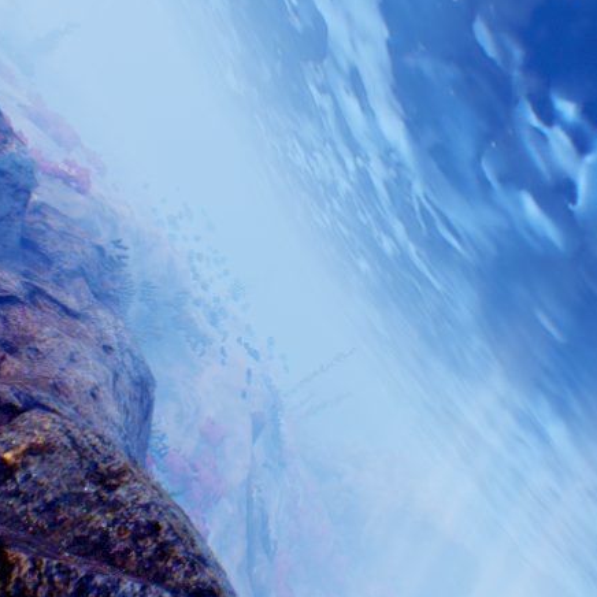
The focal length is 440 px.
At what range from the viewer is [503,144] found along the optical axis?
10.1 meters

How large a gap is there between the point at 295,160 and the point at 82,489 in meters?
31.9

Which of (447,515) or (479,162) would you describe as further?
(447,515)

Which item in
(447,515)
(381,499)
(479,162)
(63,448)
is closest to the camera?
(63,448)

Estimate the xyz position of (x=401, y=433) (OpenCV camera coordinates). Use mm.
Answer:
(17288, 22704, 72347)

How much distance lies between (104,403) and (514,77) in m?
9.32

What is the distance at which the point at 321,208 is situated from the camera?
32.9 metres

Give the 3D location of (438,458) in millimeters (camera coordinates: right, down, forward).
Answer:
(15549, 17770, 47811)

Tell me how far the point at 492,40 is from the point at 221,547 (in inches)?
685

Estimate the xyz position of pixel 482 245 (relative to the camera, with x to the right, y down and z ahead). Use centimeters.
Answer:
(566, -159, 1351)

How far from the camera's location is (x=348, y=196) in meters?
24.3

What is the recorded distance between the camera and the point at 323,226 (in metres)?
35.8

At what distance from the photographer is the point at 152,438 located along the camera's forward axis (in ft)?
51.5

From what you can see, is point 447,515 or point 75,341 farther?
point 447,515

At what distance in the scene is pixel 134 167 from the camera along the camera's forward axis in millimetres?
52686

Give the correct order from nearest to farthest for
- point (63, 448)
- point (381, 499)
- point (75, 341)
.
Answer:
point (63, 448) < point (75, 341) < point (381, 499)

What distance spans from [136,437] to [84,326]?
1.64 m

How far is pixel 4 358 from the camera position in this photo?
12.5 ft

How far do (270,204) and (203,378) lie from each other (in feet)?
153

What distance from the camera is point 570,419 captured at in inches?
563

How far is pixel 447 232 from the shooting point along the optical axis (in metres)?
15.3

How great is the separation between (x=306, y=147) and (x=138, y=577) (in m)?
27.3
